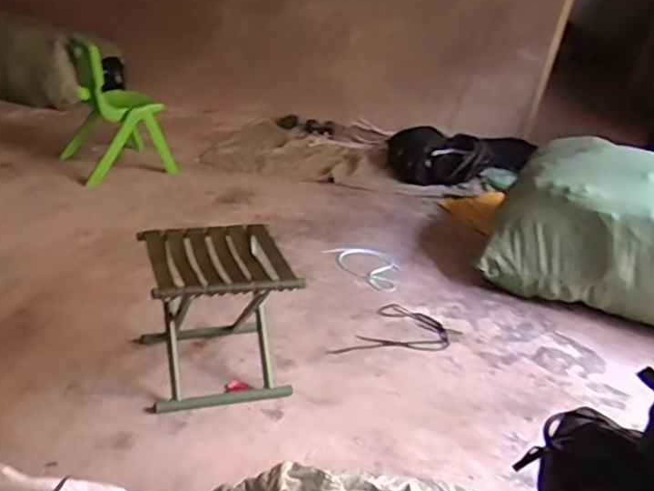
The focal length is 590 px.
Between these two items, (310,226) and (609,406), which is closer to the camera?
(609,406)

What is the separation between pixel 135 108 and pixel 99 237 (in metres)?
0.645

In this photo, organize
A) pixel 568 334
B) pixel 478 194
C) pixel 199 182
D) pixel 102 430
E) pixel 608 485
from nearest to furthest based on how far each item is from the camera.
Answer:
pixel 608 485
pixel 102 430
pixel 568 334
pixel 199 182
pixel 478 194

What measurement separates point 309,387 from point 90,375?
50.7 cm

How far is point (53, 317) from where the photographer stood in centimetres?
147.6

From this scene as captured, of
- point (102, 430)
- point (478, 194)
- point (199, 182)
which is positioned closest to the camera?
point (102, 430)

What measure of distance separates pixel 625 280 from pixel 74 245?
5.300ft

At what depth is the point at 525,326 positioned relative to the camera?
179.2 cm

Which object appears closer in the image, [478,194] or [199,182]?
[199,182]

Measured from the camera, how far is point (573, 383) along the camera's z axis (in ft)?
5.185

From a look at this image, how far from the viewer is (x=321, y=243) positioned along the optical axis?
2106 millimetres

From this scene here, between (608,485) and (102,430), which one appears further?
(102,430)

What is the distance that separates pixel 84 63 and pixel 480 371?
1.772 metres

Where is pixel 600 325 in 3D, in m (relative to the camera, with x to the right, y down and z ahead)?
(0.768, 0.233, 1.825)

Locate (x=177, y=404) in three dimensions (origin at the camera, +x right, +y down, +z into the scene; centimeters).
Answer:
(-32.4, 34.4, 124.2)

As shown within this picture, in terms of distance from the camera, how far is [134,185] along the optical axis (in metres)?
2.300

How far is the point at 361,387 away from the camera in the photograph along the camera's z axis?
55.29 inches

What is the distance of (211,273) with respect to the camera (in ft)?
3.952

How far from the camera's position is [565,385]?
156.3 cm

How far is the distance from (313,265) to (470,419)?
0.730 meters

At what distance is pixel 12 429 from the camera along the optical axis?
3.584 feet

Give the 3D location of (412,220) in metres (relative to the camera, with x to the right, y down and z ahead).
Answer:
(0.329, -0.097, 2.439)

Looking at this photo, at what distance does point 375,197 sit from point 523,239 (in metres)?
0.843
